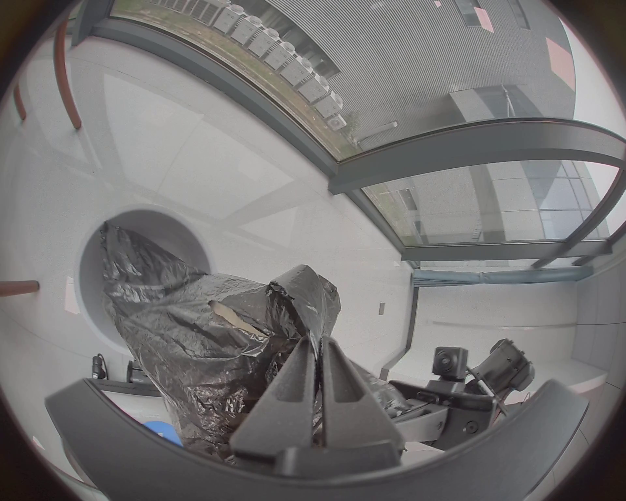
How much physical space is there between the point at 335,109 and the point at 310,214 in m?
0.470

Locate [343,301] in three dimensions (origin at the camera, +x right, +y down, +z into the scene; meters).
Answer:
(0.191, 0.301, 0.965)

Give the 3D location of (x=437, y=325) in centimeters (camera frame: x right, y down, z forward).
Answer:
(194.0, 116.3, 209.1)

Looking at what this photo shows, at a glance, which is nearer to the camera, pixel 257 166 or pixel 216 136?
pixel 216 136

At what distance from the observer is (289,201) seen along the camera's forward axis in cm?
67.6

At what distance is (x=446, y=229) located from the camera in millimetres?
1241

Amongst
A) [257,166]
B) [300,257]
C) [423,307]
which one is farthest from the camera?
[423,307]

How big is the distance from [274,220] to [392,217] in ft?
3.517

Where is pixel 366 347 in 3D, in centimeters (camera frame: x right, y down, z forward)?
(45.5, 79.8, 122.9)

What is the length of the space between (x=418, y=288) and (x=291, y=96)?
2.928 metres

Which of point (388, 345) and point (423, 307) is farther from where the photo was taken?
point (423, 307)

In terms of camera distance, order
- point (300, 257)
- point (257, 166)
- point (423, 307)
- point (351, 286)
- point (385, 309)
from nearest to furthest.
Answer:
point (257, 166), point (300, 257), point (351, 286), point (385, 309), point (423, 307)

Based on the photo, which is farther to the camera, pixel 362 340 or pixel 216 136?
pixel 362 340

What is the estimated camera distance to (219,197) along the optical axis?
471 millimetres

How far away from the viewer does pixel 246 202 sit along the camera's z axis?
539 mm

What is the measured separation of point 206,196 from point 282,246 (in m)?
0.326

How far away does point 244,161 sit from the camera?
527 millimetres

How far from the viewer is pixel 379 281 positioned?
1362mm

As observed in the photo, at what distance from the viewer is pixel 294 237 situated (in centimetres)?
69.4

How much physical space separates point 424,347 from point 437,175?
2609mm

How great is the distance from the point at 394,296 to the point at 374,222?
0.943m

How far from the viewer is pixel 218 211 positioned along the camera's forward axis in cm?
47.0

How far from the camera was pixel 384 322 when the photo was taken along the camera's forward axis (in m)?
1.495
